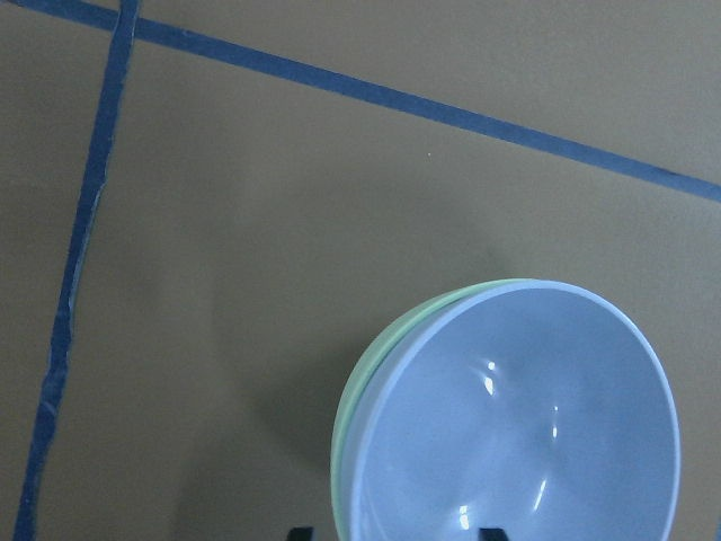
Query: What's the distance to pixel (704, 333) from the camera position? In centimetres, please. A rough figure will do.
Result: around 31 centimetres
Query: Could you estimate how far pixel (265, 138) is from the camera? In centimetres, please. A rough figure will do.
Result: around 25 centimetres
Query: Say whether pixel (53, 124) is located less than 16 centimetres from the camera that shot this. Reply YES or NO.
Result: NO
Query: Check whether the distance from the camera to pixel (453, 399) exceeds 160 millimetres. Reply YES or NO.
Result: YES
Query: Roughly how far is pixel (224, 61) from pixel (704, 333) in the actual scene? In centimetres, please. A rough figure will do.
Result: around 31 centimetres
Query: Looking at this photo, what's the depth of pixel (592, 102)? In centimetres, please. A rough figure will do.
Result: around 29 centimetres
